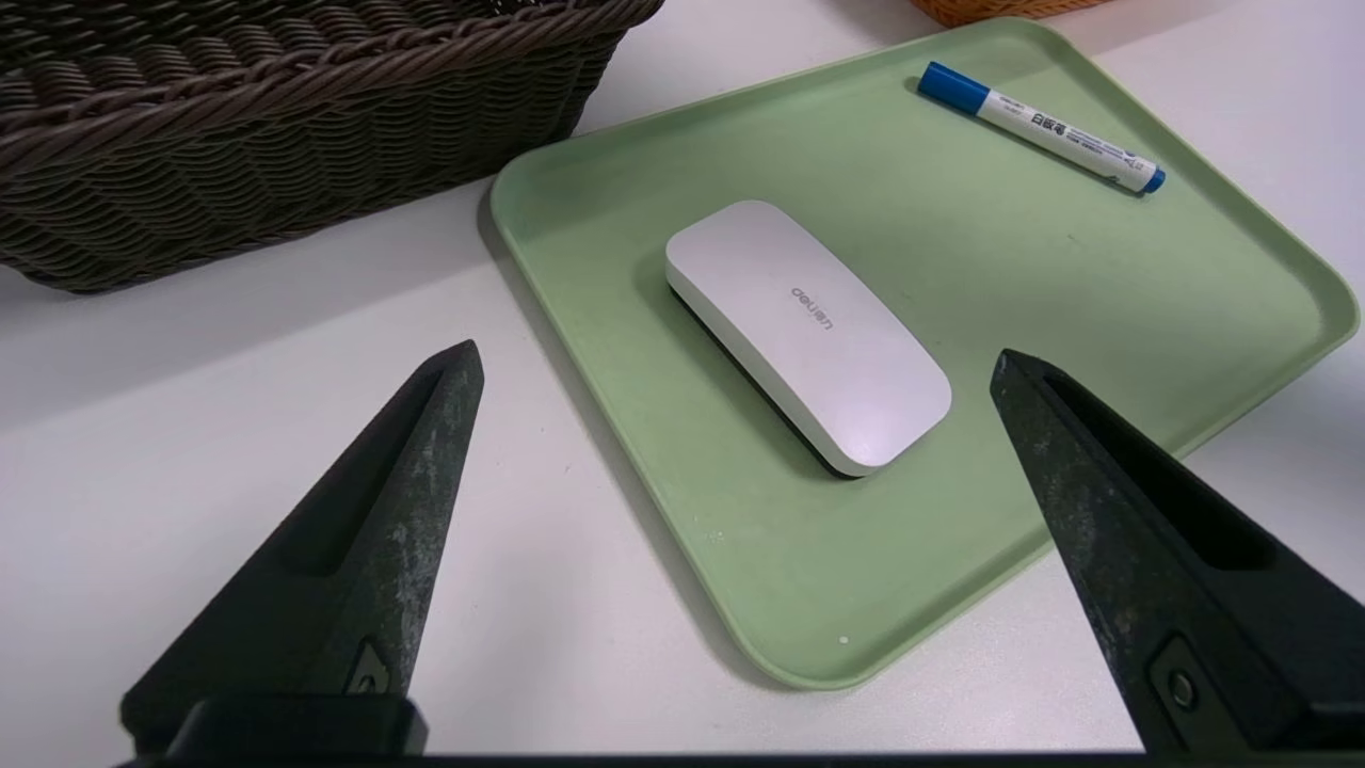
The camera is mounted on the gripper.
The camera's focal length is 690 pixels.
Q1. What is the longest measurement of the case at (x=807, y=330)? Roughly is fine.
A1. roughly 13 cm

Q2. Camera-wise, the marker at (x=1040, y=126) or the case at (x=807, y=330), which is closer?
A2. the case

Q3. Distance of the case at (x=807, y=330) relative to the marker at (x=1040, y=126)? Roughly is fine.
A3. roughly 22 cm

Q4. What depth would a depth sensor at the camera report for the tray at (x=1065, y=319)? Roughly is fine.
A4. roughly 33 cm

